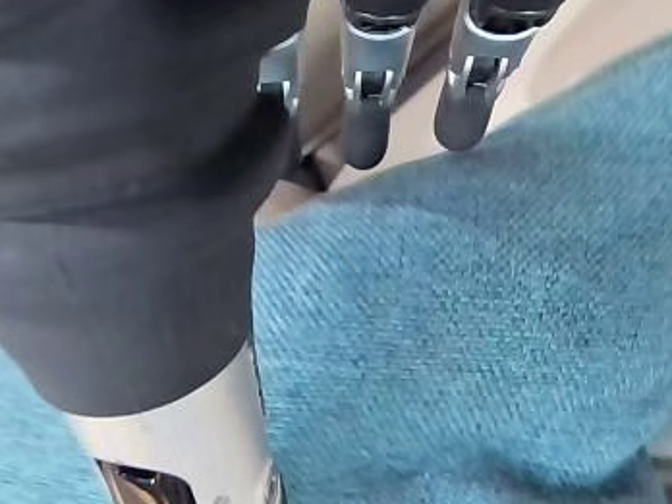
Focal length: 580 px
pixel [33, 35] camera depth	4.3 cm.
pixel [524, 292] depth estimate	15.6 cm.
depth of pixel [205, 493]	7.9 cm.
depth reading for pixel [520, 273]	15.6 cm.
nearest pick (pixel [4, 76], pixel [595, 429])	Pixel [4, 76].
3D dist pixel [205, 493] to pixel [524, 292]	10.4 cm.
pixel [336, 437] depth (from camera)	14.7 cm.
